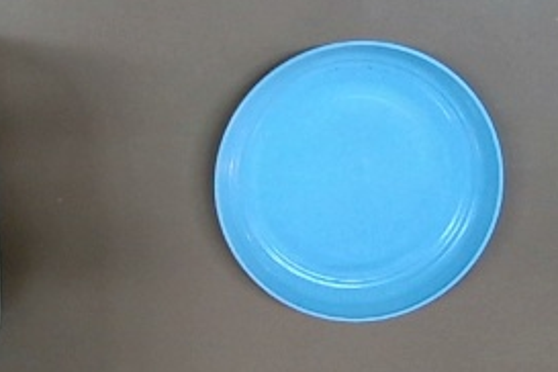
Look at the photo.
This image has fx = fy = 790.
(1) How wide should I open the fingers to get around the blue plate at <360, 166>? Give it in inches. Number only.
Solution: 7.8
